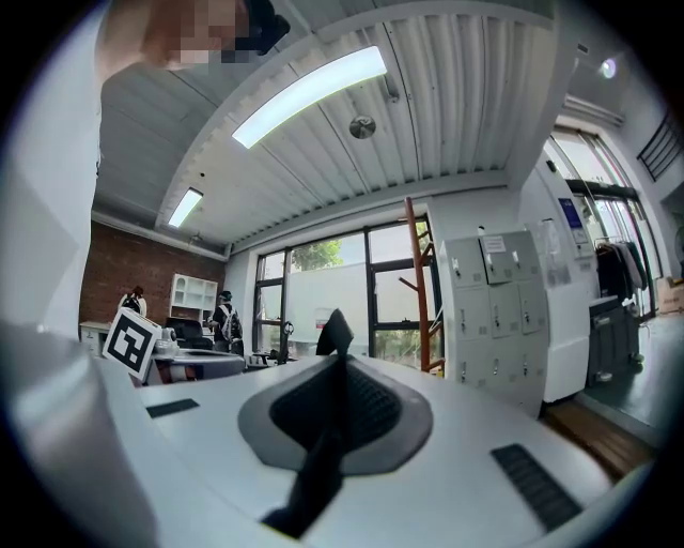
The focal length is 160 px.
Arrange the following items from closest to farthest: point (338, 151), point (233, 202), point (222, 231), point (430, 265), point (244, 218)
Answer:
point (338, 151) < point (430, 265) < point (233, 202) < point (244, 218) < point (222, 231)

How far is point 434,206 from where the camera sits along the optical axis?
1.927 m

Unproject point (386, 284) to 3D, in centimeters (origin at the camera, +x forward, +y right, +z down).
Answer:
(226.0, 61.2, 16.1)

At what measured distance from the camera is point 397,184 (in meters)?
2.095

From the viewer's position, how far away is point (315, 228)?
2638 millimetres

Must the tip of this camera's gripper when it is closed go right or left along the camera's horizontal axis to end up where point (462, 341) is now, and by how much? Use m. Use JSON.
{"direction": "right", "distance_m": 0.998}

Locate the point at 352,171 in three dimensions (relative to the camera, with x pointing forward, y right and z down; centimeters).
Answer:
(186.8, 10.9, -129.4)

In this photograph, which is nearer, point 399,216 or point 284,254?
point 399,216

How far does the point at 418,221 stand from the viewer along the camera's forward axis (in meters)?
2.278

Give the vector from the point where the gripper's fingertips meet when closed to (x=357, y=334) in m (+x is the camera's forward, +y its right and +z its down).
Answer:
(2.167, 0.211, 0.849)

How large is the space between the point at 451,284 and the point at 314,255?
7.386 feet

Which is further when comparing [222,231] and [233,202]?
[222,231]

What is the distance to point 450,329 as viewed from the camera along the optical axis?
4.426 ft

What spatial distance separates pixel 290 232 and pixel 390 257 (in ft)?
6.032

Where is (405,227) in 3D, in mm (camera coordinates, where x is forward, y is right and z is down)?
(2366, 962, -706)

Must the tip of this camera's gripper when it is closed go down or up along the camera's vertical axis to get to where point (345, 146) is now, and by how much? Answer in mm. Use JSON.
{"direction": "up", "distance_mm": 1433}

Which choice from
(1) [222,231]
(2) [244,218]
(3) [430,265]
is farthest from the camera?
(1) [222,231]

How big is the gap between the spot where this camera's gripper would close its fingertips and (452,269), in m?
1.519

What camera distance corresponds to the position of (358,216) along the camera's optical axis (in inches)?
92.74

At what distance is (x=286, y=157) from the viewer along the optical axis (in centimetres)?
160.3

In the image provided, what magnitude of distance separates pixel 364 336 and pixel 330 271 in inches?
46.16

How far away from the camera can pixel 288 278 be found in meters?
3.047

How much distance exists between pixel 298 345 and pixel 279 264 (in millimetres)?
1666

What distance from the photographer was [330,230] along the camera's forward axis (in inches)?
105.08

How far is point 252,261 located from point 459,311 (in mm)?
3810

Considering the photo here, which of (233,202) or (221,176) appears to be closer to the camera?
(221,176)

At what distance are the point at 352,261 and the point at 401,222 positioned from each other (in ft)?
3.267
